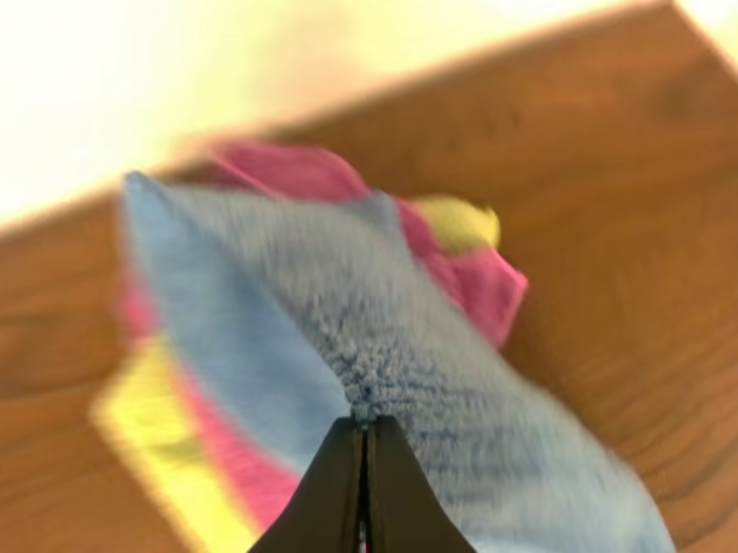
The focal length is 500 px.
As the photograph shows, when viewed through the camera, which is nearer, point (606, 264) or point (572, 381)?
point (572, 381)

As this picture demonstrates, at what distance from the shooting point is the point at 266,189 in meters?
0.297

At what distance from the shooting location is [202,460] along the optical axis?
230 mm

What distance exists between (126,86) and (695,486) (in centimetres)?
39.8

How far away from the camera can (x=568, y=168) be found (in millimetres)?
353

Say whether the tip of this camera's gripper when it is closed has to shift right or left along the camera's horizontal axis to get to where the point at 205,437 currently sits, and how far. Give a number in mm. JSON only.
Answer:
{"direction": "left", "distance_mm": 74}

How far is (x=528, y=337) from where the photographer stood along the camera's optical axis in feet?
1.018

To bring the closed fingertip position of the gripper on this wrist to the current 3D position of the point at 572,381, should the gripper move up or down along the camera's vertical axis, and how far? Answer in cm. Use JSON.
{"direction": "down", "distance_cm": 2.9}

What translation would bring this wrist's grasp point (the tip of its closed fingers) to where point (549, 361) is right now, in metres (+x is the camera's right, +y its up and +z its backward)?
(0.112, -0.018, -0.211)

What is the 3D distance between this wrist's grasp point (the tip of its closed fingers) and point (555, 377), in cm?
23.9

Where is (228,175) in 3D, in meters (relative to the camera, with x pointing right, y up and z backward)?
(-0.084, 0.060, -0.297)

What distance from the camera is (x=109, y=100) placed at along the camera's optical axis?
0.284 meters

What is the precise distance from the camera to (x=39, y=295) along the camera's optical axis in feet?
0.996

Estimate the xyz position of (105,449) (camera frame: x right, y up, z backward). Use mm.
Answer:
(-148, -97, -276)

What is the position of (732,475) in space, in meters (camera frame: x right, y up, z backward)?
(0.210, -0.115, -0.289)

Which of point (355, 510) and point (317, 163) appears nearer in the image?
point (355, 510)

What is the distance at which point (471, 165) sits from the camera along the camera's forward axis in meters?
0.350

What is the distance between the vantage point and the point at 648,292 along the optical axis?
0.324 m

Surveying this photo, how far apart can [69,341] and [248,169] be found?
0.149 metres

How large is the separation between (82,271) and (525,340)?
0.920 ft

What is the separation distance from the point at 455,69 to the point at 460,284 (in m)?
0.188

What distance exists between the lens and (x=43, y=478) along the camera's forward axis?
269 millimetres

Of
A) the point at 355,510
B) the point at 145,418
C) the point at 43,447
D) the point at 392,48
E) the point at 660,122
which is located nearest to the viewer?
the point at 355,510

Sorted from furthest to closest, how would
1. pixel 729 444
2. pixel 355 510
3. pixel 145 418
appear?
pixel 729 444 → pixel 145 418 → pixel 355 510

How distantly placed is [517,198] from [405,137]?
0.089 metres

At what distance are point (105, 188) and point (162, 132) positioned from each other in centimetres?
5.7

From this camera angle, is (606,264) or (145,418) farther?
(606,264)
